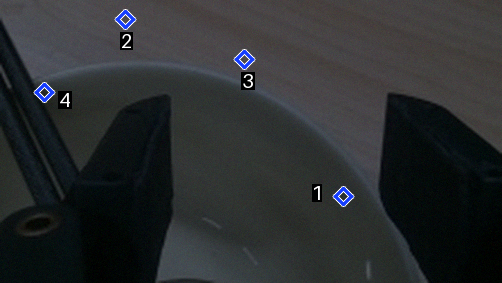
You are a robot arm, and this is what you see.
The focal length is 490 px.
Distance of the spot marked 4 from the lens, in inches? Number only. 4.5
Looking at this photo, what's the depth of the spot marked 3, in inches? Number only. 8.4
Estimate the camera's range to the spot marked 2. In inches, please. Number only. 8.4
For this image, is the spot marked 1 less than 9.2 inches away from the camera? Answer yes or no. yes
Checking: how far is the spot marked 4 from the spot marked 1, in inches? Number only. 3.0
